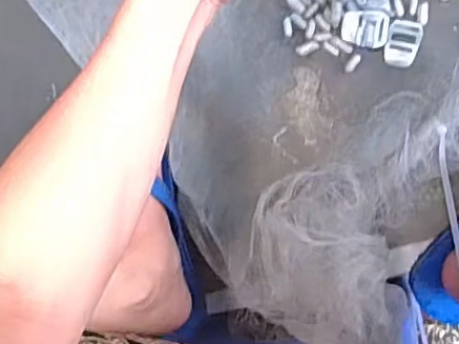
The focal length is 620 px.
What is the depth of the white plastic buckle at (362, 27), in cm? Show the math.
Edges: (340, 30), (388, 30)
Real size ~ 4.2 cm
Size in the image = 388 - 340 = 48 px
Distance = focal length * real size / size in the image = 620 * 4.2 / 48 = 54.2 cm
